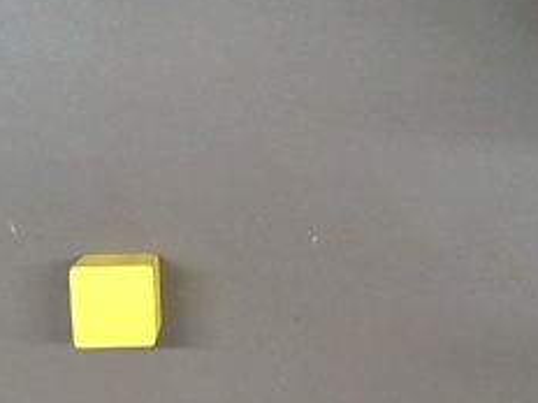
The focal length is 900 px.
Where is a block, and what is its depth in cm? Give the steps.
Position in the image: (114, 288)
Edges: (113, 256), (117, 346)
Size in pixels = √((117 - 113)² + (346 - 256)²) = 90 px
True size ≈ 5.4 cm
Depth = focal length × true size / size in pixels = 900 × 5.4 / 90 = 54.0 cm
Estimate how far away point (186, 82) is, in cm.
54.8
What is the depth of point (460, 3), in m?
0.532
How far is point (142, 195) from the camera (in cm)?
56.6
